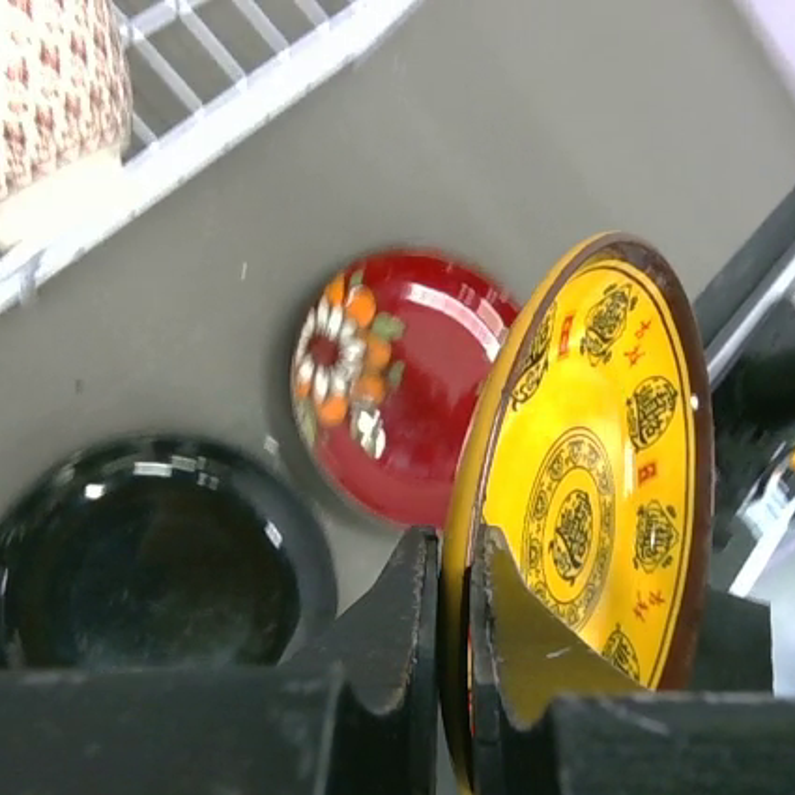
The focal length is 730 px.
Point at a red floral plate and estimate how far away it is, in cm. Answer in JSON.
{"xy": [401, 337], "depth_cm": 39.9}
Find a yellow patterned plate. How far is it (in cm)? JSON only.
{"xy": [588, 444], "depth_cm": 19.9}
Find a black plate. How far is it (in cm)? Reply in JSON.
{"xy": [156, 550], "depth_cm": 32.3}
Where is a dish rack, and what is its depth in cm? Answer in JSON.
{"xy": [219, 66], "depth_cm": 37.5}
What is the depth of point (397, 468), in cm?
38.5
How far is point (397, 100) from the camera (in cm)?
42.8
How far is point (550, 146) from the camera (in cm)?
47.9
